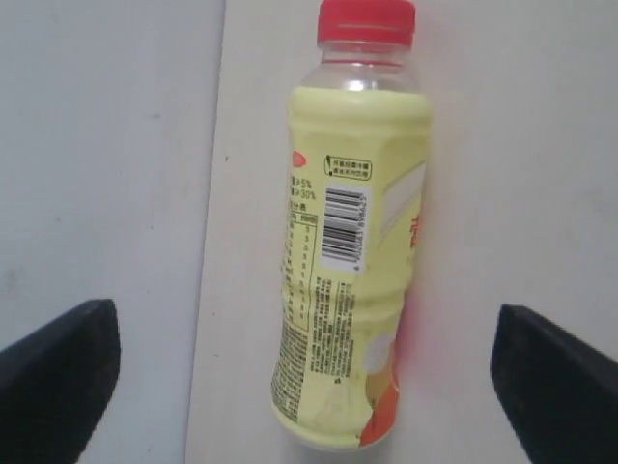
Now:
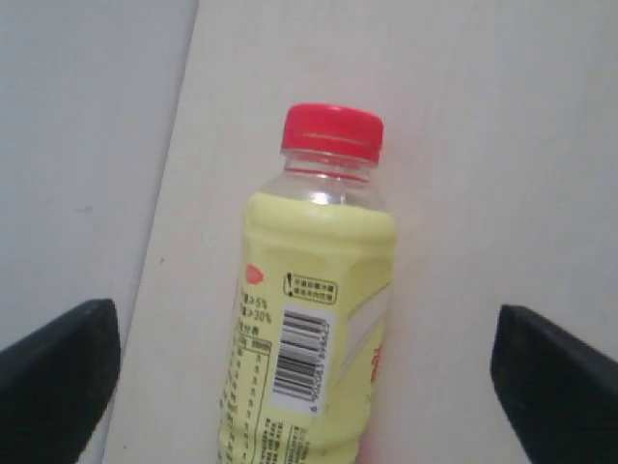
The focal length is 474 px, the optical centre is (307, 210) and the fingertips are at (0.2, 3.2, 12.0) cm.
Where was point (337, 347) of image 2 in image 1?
[375, 216]
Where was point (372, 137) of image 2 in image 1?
[403, 22]
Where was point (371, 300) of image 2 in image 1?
[407, 174]
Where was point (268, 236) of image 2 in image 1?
[308, 124]
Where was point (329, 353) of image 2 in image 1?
[367, 221]
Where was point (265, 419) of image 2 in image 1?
[316, 277]
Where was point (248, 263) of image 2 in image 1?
[293, 150]
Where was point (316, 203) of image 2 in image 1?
[349, 90]
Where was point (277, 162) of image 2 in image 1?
[316, 56]
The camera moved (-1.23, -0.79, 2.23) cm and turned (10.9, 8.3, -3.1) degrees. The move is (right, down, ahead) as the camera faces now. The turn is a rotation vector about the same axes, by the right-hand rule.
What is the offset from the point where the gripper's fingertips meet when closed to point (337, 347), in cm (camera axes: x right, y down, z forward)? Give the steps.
Same point in image 1: (375, 216)
Lens distortion: small
Without the rotation = (375, 216) rotated by (-10.9, -8.3, 3.1) degrees = (304, 309)
Shift in y = 309 − 347 = -38 px
Pixels from centre = 309 − 210 = 99 px
Depth = (focal length × move down − pixels from centre × move ahead) / shift = (474 × (-0.79) − 99 × 2.23) / (-38) = (-374.46 − 220.77) / (-38) = -595.23 / (-38) = 15.7 cm
Right of the camera = (x − centre x) × depth / focal length = (337 − 307) × 15.7 / 474 = 1.0 cm
Down from the camera = (y − centre y) × depth / focal length = (347 − 210) × 15.7 / 474 = 4.5 cm
From the fingertips = (right, down, depth) − fingertips = (1.0, 4.5, 15.7) − (0.2, 3.2, 12.0) = (0.8, 1.3, 3.7) cm
If I closed now, would that point be between the fingertips? no
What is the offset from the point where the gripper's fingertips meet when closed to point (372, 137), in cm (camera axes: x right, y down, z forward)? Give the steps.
Same point in image 1: (403, 22)
Lens distortion: small
Without the rotation = (403, 22) rotated by (-10.9, -8.3, 3.1) degrees = (337, 126)
Shift in x = 337 − 372 = -35 px
Pixels from centre = 337 − 307 = 30 px
Depth = (focal length × move right − pixels from centre × move ahead) / shift = (474 × (-1.23) − 30 × 2.23) / (-35) = (-583.02 − 66.9) / (-35) = -649.92 / (-35) = 18.6 cm
Right of the camera = (x − centre x) × depth / focal length = (372 − 307) × 18.6 / 474 = 2.6 cm
Down from the camera = (y − centre y) × depth / focal length = (137 − 210) × 18.6 / 474 = -2.9 cm
From the fingertips = (right, down, depth) − fingertips = (2.6, -2.9, 18.6) − (0.2, 3.2, 12.0) = (2.4, -6.1, 6.6) cm
If I closed now, would that point be between the fingertips? no
